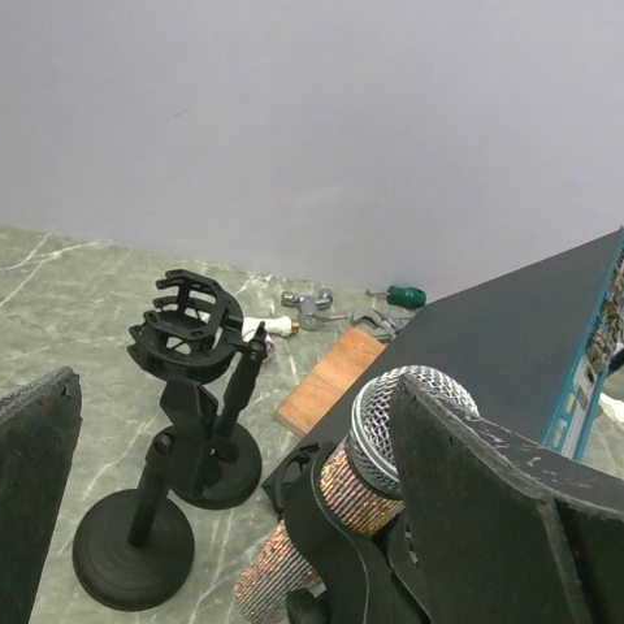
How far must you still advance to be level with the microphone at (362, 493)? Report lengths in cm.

The gripper's remaining advance to be level with the microphone at (362, 493) is 1.3 cm.

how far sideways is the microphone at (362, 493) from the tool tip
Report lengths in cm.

The off-center distance of the microphone at (362, 493) from the gripper centerline is 5.1 cm right.

